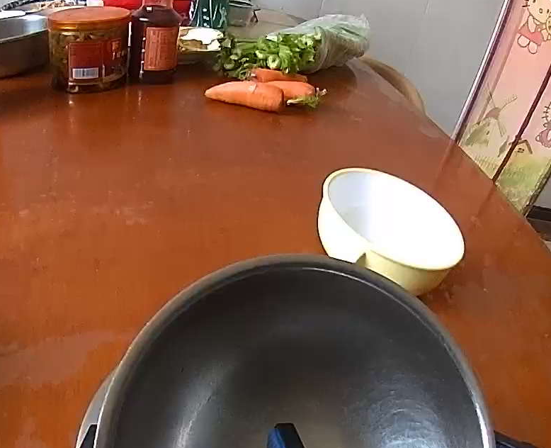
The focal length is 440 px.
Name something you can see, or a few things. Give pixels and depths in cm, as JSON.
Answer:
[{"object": "yellow cup-shaped bowl", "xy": [389, 235], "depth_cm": 35.9}, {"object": "round wooden table", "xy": [74, 225], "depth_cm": 29.3}, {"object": "steel basin", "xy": [13, 40], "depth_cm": 45.6}, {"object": "steel bowl", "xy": [230, 430], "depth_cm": 12.1}]

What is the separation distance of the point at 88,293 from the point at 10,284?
0.175ft

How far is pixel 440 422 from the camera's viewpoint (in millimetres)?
127

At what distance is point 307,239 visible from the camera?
0.340m

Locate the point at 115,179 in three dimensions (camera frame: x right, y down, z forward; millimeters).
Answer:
(-132, -41, 347)

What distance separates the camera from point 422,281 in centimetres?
28.2

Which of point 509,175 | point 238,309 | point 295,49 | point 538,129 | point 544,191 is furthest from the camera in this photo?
point 544,191

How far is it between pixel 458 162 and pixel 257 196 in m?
0.350

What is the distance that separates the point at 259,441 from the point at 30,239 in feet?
0.755

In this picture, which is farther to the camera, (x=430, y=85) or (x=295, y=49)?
(x=430, y=85)

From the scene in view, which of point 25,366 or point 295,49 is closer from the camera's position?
point 25,366

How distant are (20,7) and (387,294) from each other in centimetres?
91.1

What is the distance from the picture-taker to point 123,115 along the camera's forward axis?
44.5 cm

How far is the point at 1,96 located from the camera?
1.472ft

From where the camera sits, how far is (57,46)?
0.444 metres

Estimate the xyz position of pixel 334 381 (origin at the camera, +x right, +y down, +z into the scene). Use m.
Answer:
(0.021, 0.051, 0.137)

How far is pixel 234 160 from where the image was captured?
41.2cm

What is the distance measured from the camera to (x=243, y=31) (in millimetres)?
854
